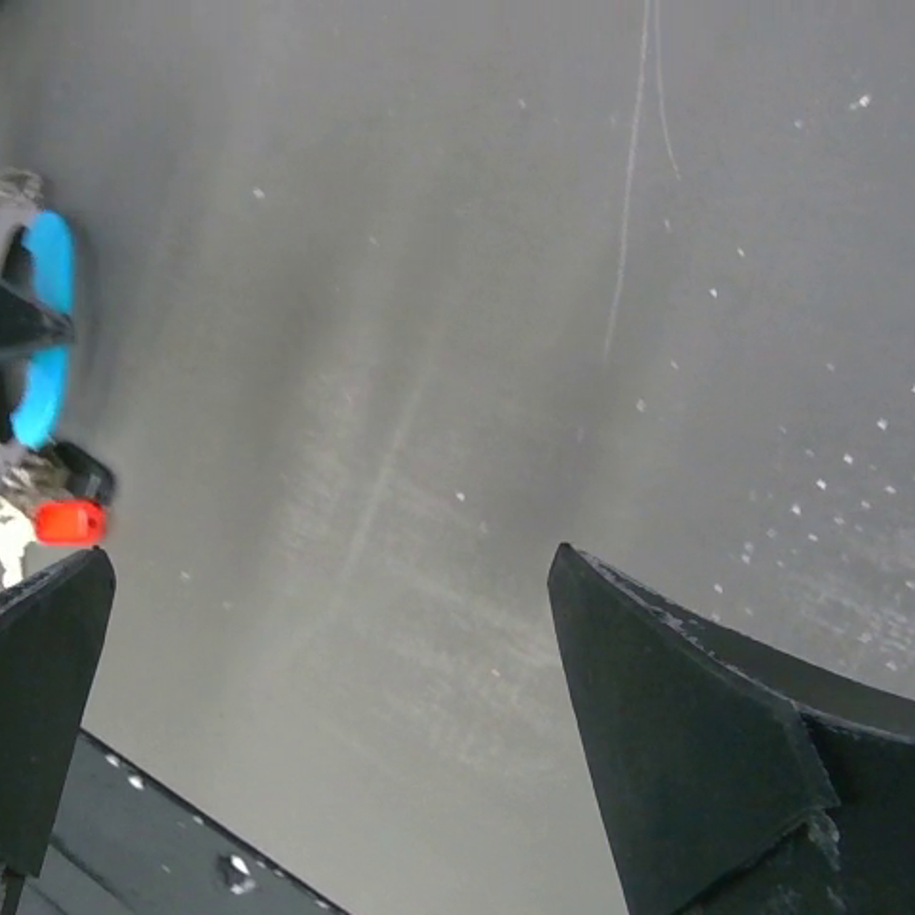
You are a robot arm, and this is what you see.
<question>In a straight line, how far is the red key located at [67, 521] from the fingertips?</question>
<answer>My estimate: 26.8cm.</answer>
